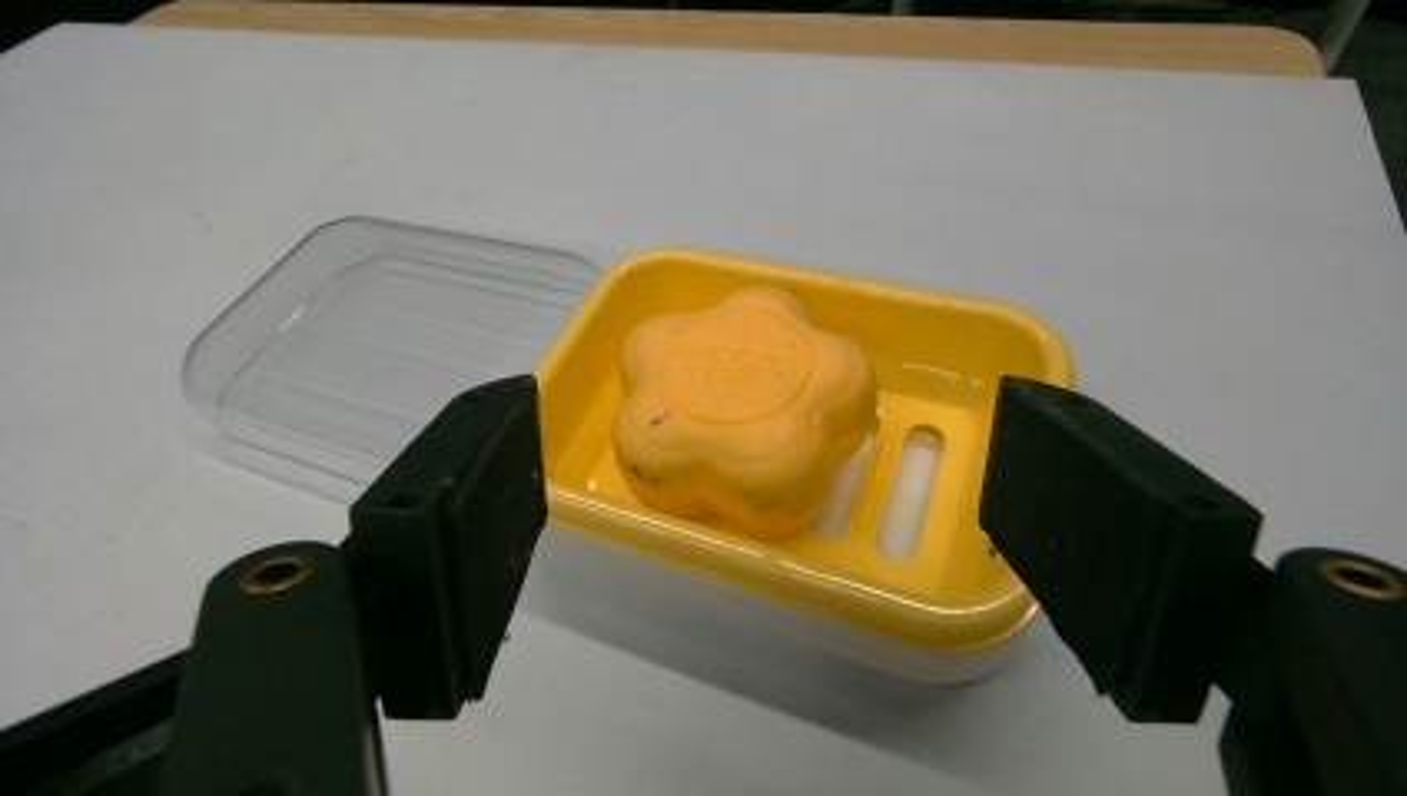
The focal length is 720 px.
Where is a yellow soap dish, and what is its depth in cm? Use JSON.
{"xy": [977, 356], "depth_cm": 19.1}
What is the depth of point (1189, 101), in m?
0.295
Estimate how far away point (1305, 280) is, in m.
0.227
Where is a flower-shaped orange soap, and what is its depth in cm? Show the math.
Pixel: (744, 402)
Edges: (620, 400), (875, 422)
Span in pixels = sqrt((875 - 620)**2 + (422 - 400)**2) = 256 px
Physical span ~ 6.1 cm
Distance from the camera = focal length * physical span / span in pixels = 720 * 6.1 / 256 = 17.2 cm
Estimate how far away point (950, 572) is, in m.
0.170
